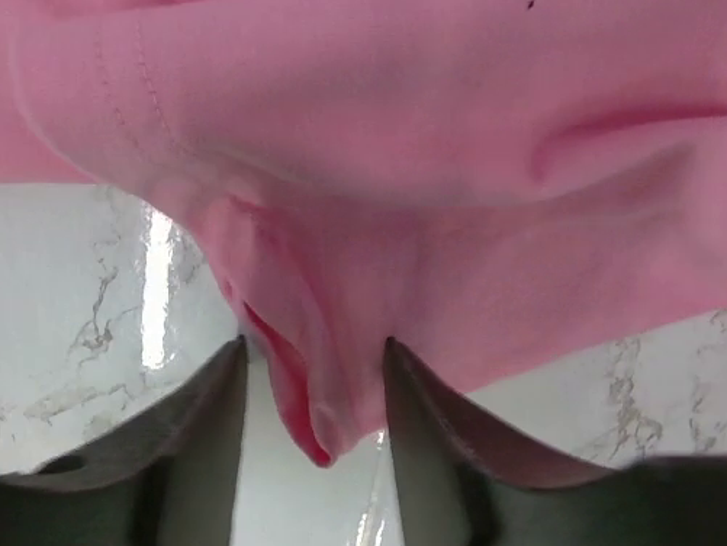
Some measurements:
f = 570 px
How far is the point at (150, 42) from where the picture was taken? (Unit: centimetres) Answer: 8.6 cm
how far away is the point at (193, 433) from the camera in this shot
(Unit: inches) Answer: 3.4 in
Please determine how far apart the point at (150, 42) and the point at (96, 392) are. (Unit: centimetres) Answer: 10.4 cm
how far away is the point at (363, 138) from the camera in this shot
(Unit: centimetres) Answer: 10.1 cm
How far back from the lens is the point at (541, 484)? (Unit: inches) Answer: 2.4 in
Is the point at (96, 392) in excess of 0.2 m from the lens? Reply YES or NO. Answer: NO
